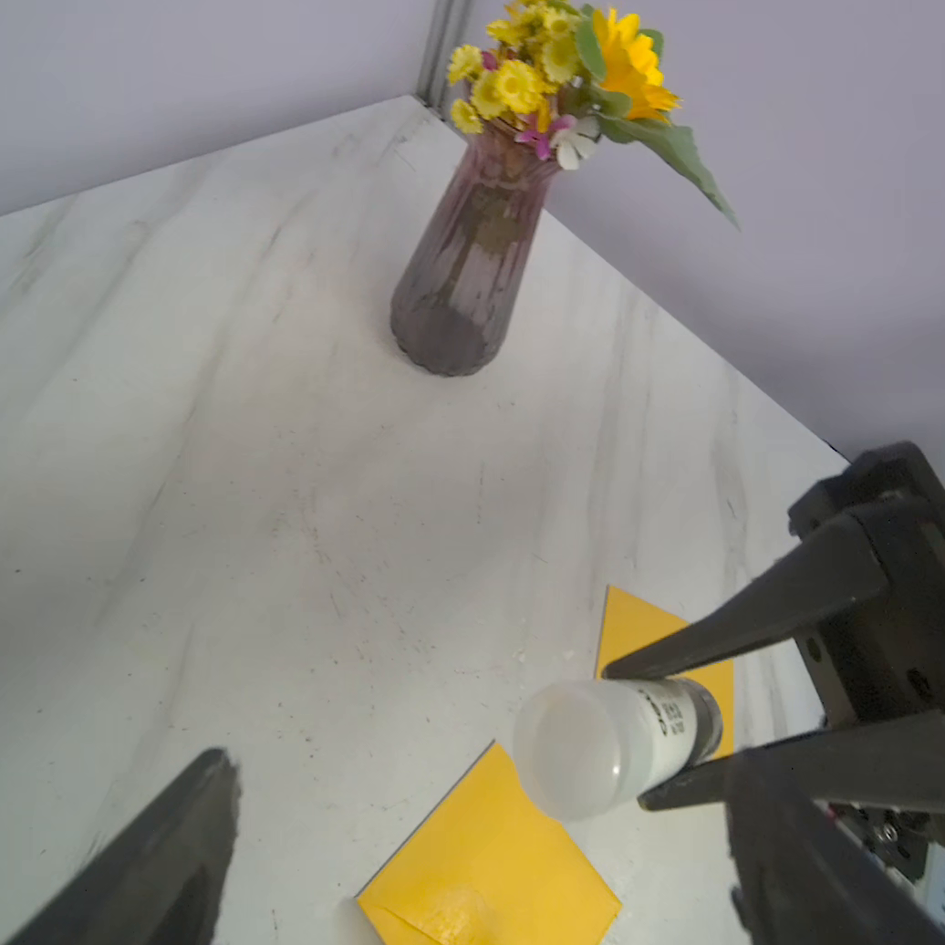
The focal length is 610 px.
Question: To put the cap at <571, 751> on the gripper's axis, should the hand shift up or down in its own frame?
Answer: down

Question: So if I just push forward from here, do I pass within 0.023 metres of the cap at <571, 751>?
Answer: no

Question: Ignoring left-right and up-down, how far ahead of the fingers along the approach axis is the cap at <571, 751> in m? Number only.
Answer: 0.03

